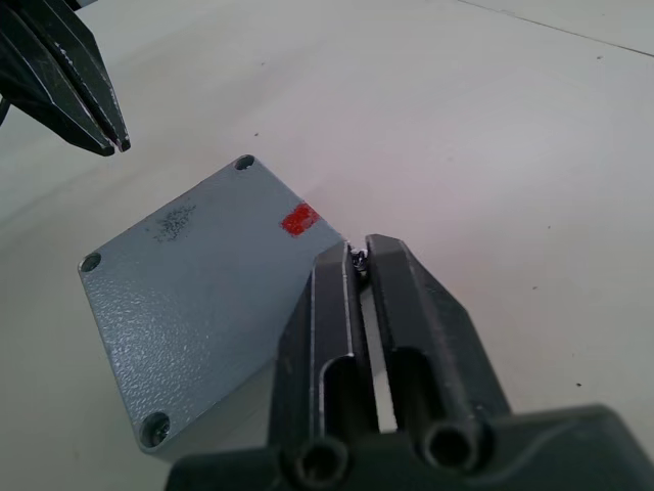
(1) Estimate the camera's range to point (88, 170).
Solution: ~9.4 inches
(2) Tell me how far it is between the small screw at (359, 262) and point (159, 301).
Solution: ~2.2 inches
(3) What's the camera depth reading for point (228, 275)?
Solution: ~4.3 inches
